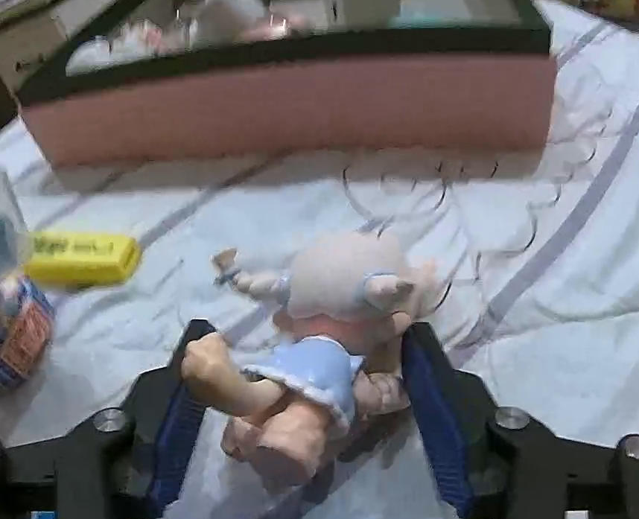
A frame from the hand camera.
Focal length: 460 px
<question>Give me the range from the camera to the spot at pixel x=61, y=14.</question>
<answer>~84.1 centimeters</answer>
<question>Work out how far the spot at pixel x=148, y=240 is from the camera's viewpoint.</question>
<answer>~18.9 centimeters</answer>
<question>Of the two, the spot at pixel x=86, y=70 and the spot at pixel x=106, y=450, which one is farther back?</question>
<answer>the spot at pixel x=86, y=70</answer>
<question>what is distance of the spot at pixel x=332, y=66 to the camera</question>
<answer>~17.6 centimeters</answer>
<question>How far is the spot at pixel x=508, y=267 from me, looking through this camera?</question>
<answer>~14.9 centimeters</answer>
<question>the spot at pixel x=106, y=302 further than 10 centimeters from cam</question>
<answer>yes</answer>
